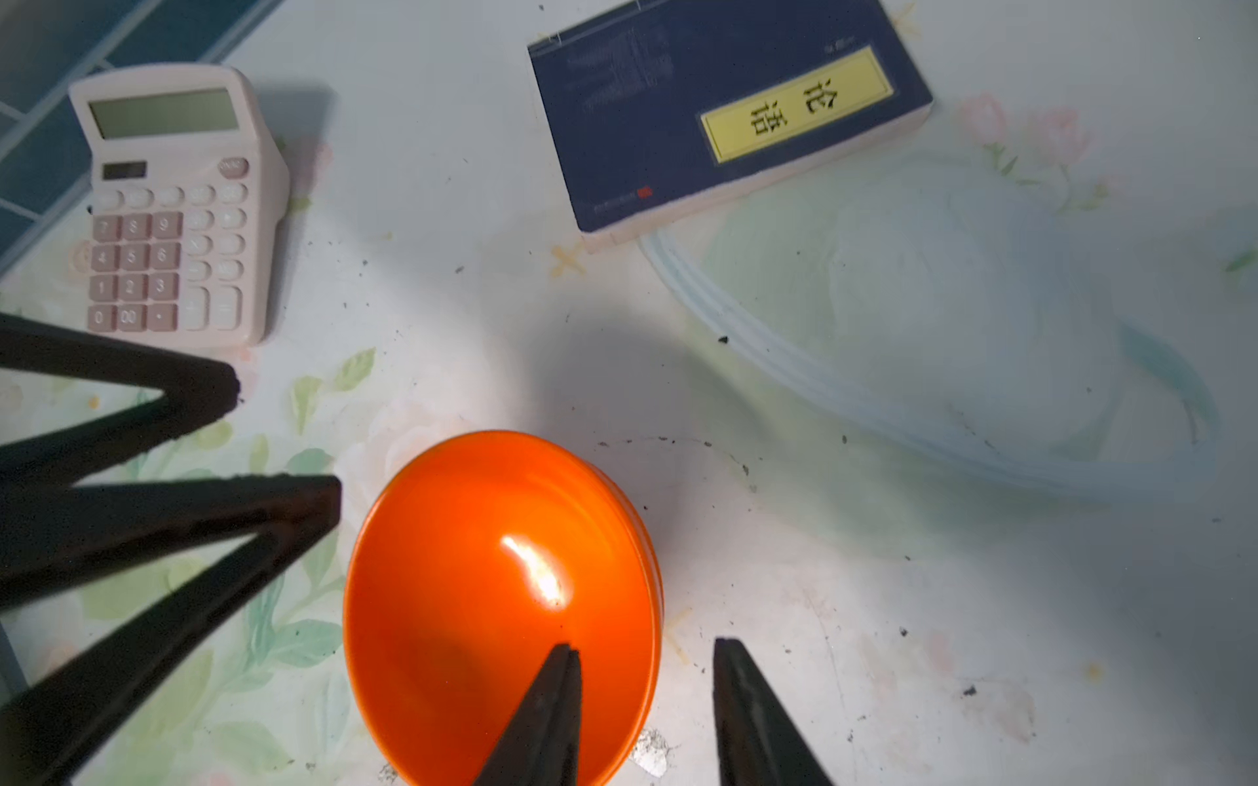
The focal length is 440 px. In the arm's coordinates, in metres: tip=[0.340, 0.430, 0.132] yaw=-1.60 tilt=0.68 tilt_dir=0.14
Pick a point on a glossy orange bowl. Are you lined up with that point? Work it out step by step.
Glossy orange bowl: at (504, 558)
Where the gripper would land, going straight down: (674, 573)
Gap right in the picture ≈ -0.067 m
Gap up in the picture ≈ 0.009 m
Picture right, in the arm's axes = (cos(yaw), sin(yaw)) = (cos(-1.60), sin(-1.60)) = (-0.029, -1.000)
Picture up, in the arm's axes = (-sin(yaw), cos(yaw)) = (1.000, -0.029)
Move = gap right * picture right + gap up * picture up = -0.067 * (-0.029, -1.000) + 0.009 * (1.000, -0.029) = (0.011, 0.067) m
Target = tip + move = (0.340, 0.430) + (0.011, 0.067) = (0.351, 0.497) m
Length of the move = sqrt(0.011^2 + 0.067^2) = 0.068 m
Lined up (within 0.02 m)? 0.068 >= 0.02, so no
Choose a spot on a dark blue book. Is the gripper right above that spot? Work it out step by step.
Dark blue book: at (701, 99)
Where the gripper would land, going straight down: (674, 573)
Gap right in the picture ≈ 0.017 m
Gap up in the picture ≈ 0.228 m
Picture right, in the arm's axes = (cos(yaw), sin(yaw)) = (cos(-1.60), sin(-1.60)) = (-0.029, -1.000)
Picture up, in the arm's axes = (-sin(yaw), cos(yaw)) = (1.000, -0.029)
Move = gap right * picture right + gap up * picture up = 0.017 * (-0.029, -1.000) + 0.228 * (1.000, -0.029) = (0.228, -0.024) m
Target = tip + move = (0.340, 0.430) + (0.228, -0.024) = (0.568, 0.406) m
Length of the move = sqrt(0.228^2 + (-0.024)^2) = 0.229 m
Lined up (within 0.02 m)? 0.229 >= 0.02, so no
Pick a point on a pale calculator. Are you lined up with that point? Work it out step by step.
Pale calculator: at (190, 173)
Where the gripper would land, going straight down: (674, 573)
Gap right in the picture ≈ -0.276 m
Gap up in the picture ≈ 0.201 m
Picture right, in the arm's axes = (cos(yaw), sin(yaw)) = (cos(-1.60), sin(-1.60)) = (-0.029, -1.000)
Picture up, in the arm's axes = (-sin(yaw), cos(yaw)) = (1.000, -0.029)
Move = gap right * picture right + gap up * picture up = -0.276 * (-0.029, -1.000) + 0.201 * (1.000, -0.029) = (0.209, 0.270) m
Target = tip + move = (0.340, 0.430) + (0.209, 0.270) = (0.549, 0.700) m
Length of the move = sqrt(0.209^2 + 0.270^2) = 0.341 m
Lined up (within 0.02 m)? 0.341 >= 0.02, so no
